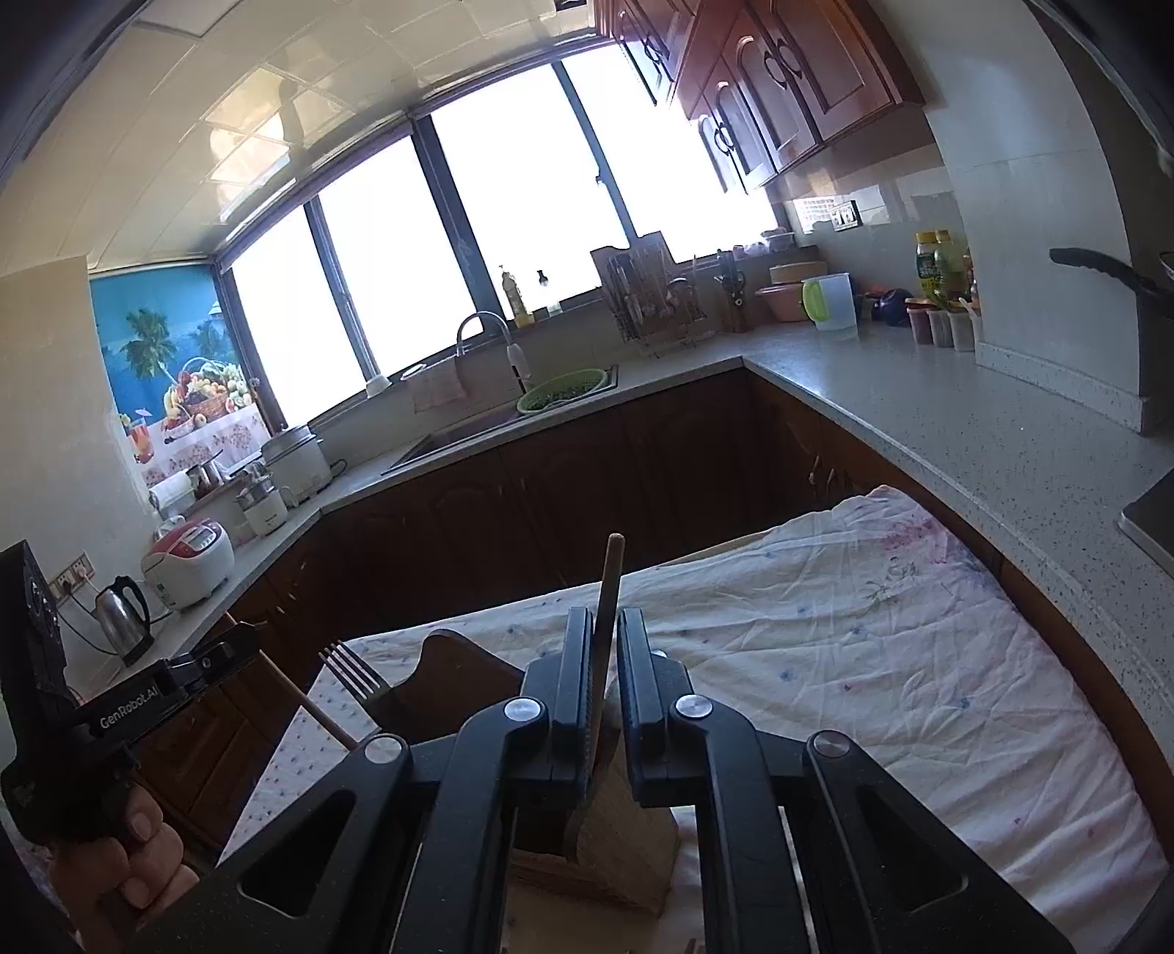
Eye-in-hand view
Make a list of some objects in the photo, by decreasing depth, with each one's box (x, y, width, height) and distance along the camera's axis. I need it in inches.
yellow bottle: [501, 266, 33, 61]; 62.8 in
white rice cooker: [262, 425, 70, 79]; 60.9 in
silver faucet: [456, 310, 75, 85]; 59.9 in
green plastic basket: [517, 368, 91, 47]; 55.4 in
clear plastic pitcher: [803, 273, 53, 58]; 34.9 in
yellow bottle: [916, 231, 25, 67]; 28.6 in
yellow bottle: [935, 230, 31, 71]; 25.5 in
metal fork: [318, 641, 74, 86]; 8.5 in
wooden utensil holder: [376, 630, 303, 284]; 5.6 in

